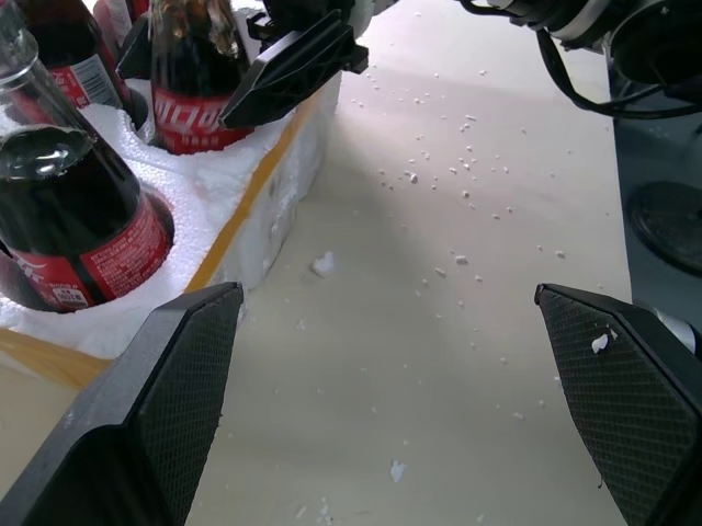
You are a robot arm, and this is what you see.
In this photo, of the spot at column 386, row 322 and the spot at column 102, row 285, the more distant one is the spot at column 386, row 322.
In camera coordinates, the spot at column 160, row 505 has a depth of 6 centimeters.
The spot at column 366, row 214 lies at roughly 31 centimeters from the camera.
